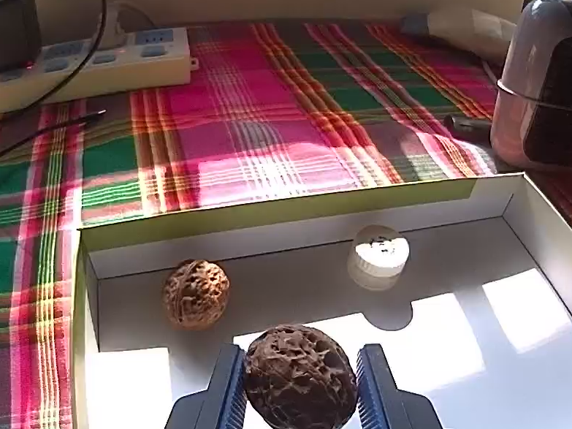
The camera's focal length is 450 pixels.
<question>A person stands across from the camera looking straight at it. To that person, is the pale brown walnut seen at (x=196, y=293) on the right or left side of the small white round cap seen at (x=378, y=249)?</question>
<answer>right</answer>
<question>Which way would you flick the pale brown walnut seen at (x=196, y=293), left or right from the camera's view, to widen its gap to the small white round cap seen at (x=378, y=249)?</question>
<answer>left</answer>
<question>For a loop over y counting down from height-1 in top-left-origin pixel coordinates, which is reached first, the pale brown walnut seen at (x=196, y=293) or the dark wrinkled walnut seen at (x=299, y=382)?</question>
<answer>the dark wrinkled walnut</answer>
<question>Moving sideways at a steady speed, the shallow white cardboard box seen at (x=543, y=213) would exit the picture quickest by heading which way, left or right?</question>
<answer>right</answer>
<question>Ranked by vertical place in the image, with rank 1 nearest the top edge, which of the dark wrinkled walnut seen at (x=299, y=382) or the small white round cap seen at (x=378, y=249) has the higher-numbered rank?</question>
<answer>the dark wrinkled walnut</answer>
